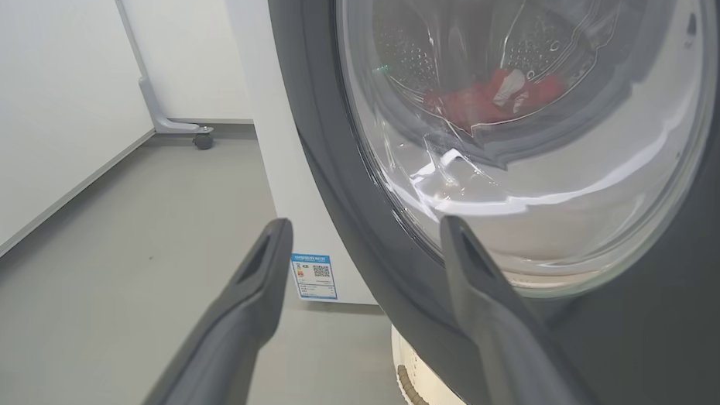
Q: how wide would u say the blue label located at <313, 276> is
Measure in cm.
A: About 6.1 centimeters
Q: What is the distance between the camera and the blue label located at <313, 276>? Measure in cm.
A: About 57.6 centimeters
